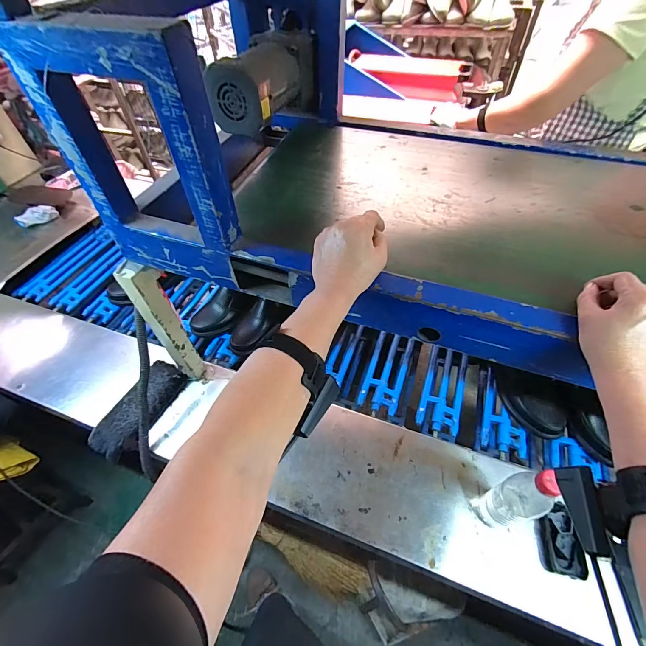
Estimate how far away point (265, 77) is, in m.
0.571
